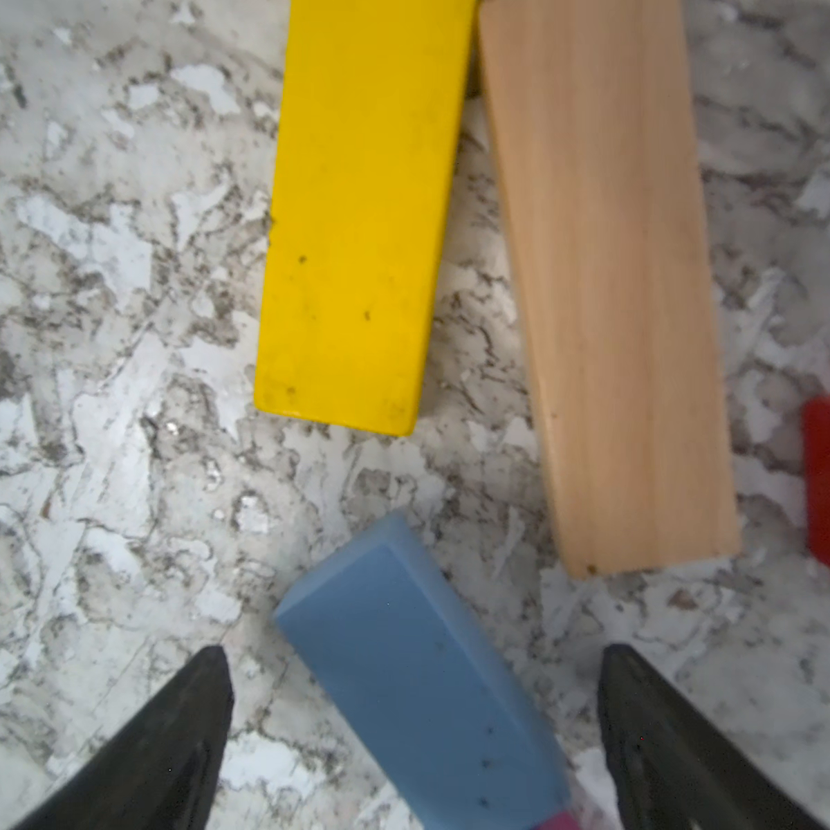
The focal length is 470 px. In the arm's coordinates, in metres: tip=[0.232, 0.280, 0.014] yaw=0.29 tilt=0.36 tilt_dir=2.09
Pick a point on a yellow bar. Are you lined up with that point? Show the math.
Yellow bar: at (378, 59)
Spot straight below the gripper: (405, 677)
Gap right in the image ≈ -0.004 m
Gap up in the image ≈ 0.105 m
Image right, in the arm's axes = (cos(yaw), sin(yaw)) = (cos(0.29), sin(0.29)) = (0.958, 0.286)
Image up, in the arm's axes = (-sin(yaw), cos(yaw)) = (-0.286, 0.958)
Move = gap right × image right + gap up × image up = -0.004 × (0.958, 0.286) + 0.105 × (-0.286, 0.958) = (-0.034, 0.099) m
Target = tip + move = (0.232, 0.280) + (-0.034, 0.099) = (0.198, 0.379) m
Length of the move = √((-0.034)² + 0.099²) = 0.105 m
Lined up (within 0.02 m)? 0.105 ≥ 0.02, so no
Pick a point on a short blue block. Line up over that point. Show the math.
Short blue block: at (373, 618)
Spot straight below the gripper: (405, 677)
Gap right in the image ≈ -0.006 m
Gap up in the image ≈ 0.016 m
Image right, in the arm's axes = (cos(yaw), sin(yaw)) = (cos(0.29), sin(0.29)) = (0.958, 0.286)
Image up, in the arm's axes = (-sin(yaw), cos(yaw)) = (-0.286, 0.958)
Move = gap right × image right + gap up × image up = -0.006 × (0.958, 0.286) + 0.016 × (-0.286, 0.958) = (-0.010, 0.014) m
Target = tip + move = (0.232, 0.280) + (-0.010, 0.014) = (0.222, 0.294) m
Length of the move = √((-0.010)² + 0.014²) = 0.017 m
Lined up to begin with (within 0.02 m)? 0.017 < 0.02, so yes
